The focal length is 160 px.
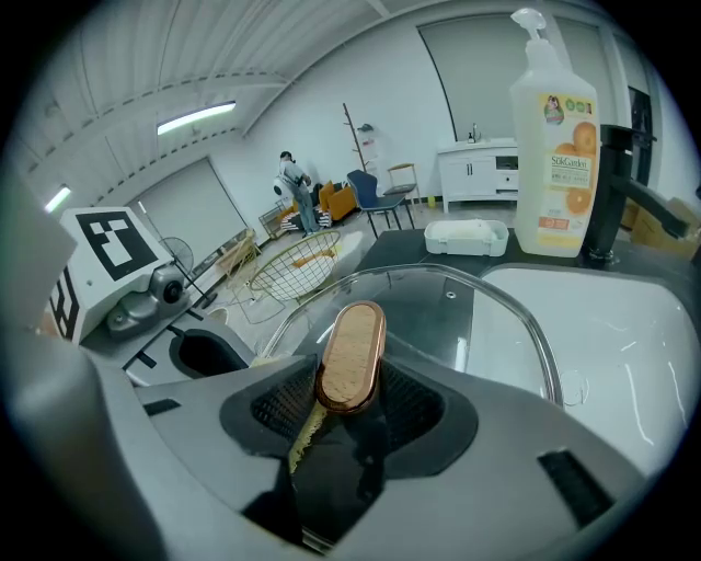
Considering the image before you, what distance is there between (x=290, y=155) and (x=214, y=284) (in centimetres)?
305.0

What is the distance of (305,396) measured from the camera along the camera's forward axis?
0.307 feet

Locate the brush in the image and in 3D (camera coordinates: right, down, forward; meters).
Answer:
[351, 356], at (0.001, 0.045, 0.090)

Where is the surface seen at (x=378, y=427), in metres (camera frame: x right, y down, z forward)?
(0.024, 0.122, 0.106)

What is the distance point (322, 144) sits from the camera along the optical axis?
248.5 centimetres

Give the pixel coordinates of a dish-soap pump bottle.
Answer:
(553,142)

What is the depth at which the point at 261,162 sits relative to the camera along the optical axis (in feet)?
11.01

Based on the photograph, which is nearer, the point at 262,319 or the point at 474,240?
the point at 474,240

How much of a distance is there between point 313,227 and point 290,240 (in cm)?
60.4

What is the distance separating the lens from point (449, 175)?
157.8 cm

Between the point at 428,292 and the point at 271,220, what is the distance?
14.429 feet

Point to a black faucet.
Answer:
[613, 197]

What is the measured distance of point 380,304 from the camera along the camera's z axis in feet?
0.68

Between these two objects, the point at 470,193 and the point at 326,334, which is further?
the point at 470,193

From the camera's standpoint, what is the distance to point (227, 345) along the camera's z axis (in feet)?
0.39

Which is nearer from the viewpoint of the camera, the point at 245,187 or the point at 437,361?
the point at 437,361

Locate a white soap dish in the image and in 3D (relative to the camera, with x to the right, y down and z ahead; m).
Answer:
(468, 235), at (0.170, -0.061, 0.203)

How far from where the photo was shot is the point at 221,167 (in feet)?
9.39

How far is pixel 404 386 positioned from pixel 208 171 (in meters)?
4.90

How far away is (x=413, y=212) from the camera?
7.197 ft

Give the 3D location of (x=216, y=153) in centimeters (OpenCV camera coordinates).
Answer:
(-308.4, -287.6, 266.8)
